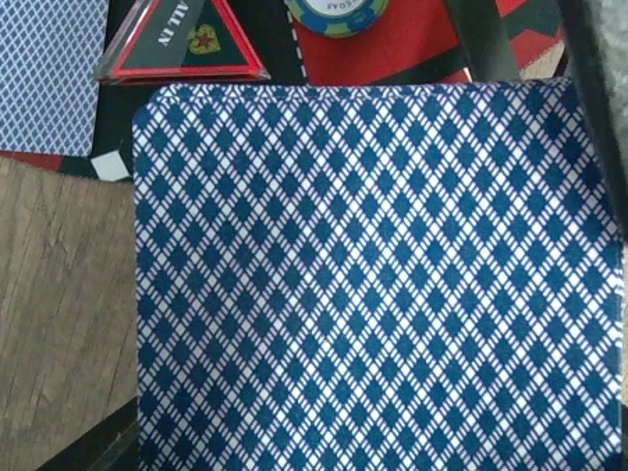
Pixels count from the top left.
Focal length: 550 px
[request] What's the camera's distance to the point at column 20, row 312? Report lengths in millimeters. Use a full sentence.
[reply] From where the picture was taken, the point at column 20, row 312 is about 235 mm away.
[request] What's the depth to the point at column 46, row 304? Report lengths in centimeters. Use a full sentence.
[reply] In this image, the depth of the point at column 46, row 304 is roughly 23.3 cm.
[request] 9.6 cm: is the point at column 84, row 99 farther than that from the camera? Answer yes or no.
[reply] Yes
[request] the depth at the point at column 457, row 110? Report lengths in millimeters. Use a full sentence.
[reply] The point at column 457, row 110 has a depth from the camera of 67 mm.
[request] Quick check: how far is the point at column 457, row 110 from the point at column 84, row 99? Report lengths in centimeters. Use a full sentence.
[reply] The 3D distance between the point at column 457, row 110 and the point at column 84, row 99 comes to 19.8 cm.
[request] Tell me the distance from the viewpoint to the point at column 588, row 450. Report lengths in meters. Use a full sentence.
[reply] The camera is separated from the point at column 588, row 450 by 0.066 m.
